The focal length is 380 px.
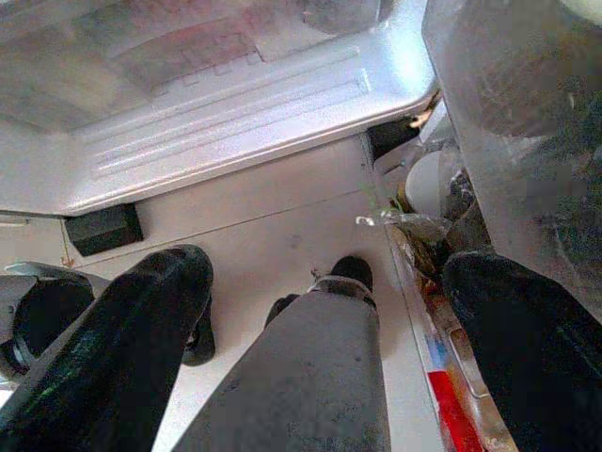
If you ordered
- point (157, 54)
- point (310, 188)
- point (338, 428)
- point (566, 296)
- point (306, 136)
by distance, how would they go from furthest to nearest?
point (310, 188)
point (306, 136)
point (157, 54)
point (338, 428)
point (566, 296)

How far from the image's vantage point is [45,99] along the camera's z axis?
0.470m

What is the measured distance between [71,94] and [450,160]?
0.457 metres

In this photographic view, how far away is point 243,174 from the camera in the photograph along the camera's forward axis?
2.071 feet

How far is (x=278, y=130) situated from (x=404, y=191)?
198 millimetres

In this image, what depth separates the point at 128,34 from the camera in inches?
15.47

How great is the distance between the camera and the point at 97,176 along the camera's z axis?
0.572 metres

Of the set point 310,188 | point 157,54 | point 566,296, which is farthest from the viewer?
point 310,188

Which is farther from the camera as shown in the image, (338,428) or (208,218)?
(208,218)

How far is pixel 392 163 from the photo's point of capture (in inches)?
21.66

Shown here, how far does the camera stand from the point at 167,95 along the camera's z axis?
0.535 m

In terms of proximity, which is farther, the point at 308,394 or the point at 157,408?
the point at 308,394

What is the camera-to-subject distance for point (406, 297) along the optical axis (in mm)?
600

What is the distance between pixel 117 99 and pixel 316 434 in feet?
1.731

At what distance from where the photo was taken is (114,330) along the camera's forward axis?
63 mm

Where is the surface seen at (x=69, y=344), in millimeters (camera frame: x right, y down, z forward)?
(-37, 20, 61)

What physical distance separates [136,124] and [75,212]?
0.579ft

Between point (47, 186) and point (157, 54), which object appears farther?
point (47, 186)

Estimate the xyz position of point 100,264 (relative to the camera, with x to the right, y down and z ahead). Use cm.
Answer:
(-36.1, 7.7, 68.7)

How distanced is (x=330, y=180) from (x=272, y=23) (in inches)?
9.75

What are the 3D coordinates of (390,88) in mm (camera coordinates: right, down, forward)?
(117, -171, 494)

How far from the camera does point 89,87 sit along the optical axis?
47.2 centimetres

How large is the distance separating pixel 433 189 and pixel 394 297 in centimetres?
25.6
